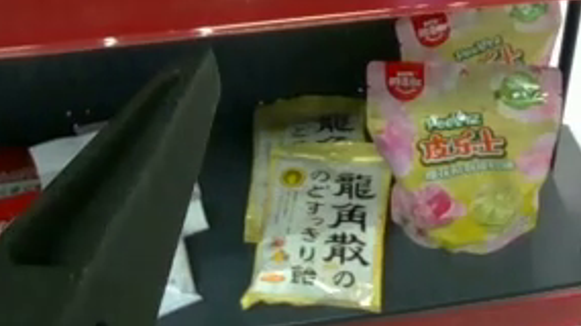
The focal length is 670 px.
Pixel (333, 216) or pixel (21, 298), which one's closer?
Pixel (21, 298)
Pixel (90, 9) or pixel (579, 208), which one's closer?
Pixel (90, 9)
Pixel (386, 318) or pixel (286, 131), which one's closer?
Pixel (386, 318)
How far is pixel (398, 286) located from pixel (21, 298) (cm)? No need to be exact.
Around 61 centimeters
What distance separates pixel (398, 286) from the camera (cm)? No need to be exact.
Around 66 centimeters
